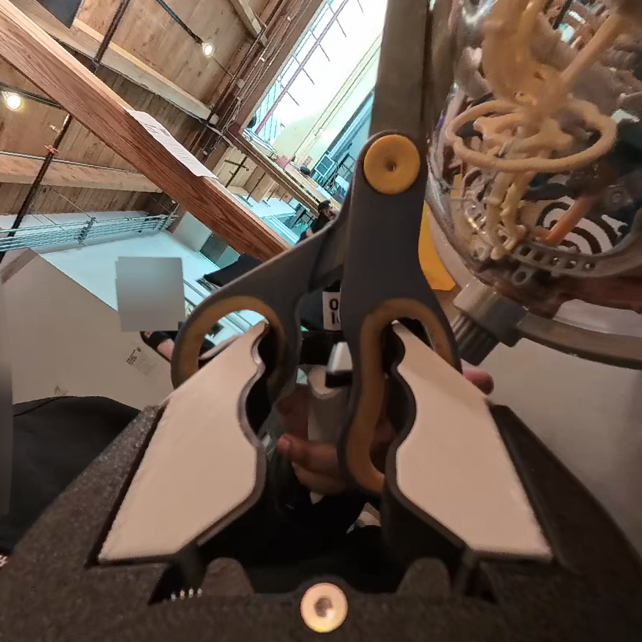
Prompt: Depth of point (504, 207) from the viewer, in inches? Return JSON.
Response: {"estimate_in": 4.6}

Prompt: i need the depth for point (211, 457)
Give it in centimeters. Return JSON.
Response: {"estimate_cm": 7.8}

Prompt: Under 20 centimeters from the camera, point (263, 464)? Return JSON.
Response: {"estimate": true}

